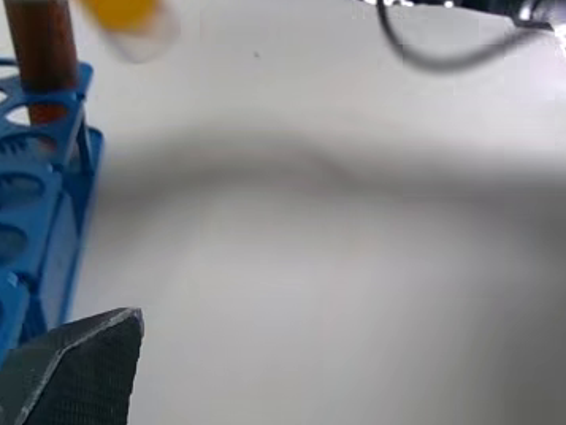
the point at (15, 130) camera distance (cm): 27.1
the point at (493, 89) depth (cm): 47.5
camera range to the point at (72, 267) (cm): 25.5
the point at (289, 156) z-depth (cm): 35.3
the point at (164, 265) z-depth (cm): 26.5
